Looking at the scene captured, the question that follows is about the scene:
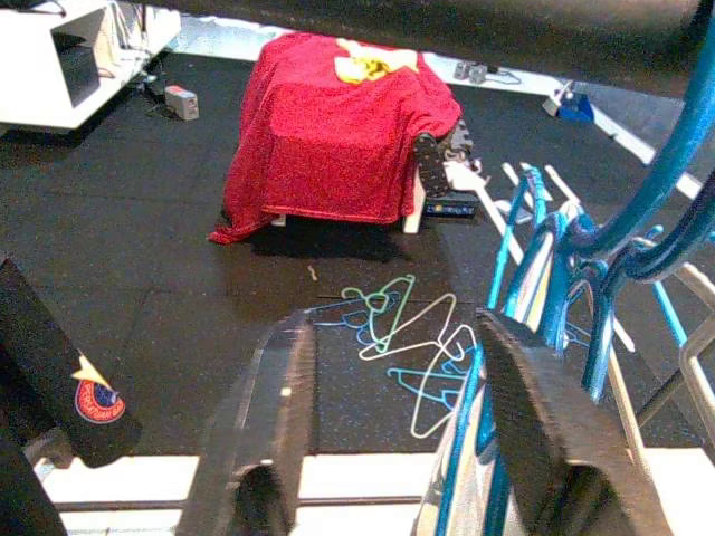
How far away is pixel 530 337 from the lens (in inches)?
3.59

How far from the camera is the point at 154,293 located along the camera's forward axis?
1.218m

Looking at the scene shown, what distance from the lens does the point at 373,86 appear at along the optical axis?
123.1 cm

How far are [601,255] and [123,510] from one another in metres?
0.980

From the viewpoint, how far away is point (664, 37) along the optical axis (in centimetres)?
8.5

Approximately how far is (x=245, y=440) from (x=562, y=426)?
0.161 feet

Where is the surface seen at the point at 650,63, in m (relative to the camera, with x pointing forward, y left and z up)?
(0.088, -0.057, 0.038)

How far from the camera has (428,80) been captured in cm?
135.0

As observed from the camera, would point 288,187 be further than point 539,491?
Yes

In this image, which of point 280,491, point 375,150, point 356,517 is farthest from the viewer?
point 375,150

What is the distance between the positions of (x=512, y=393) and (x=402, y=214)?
3.909 feet

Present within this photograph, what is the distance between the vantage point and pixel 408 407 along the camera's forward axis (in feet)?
3.410

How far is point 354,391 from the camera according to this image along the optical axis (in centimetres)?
104.1

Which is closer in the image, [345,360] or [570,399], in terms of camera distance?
[570,399]

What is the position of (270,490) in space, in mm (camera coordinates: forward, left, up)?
(67, 13, -34)

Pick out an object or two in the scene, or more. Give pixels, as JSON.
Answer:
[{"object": "blue hanger", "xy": [658, 190]}]

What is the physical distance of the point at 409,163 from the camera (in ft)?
3.860

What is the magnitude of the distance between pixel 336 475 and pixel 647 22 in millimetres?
942
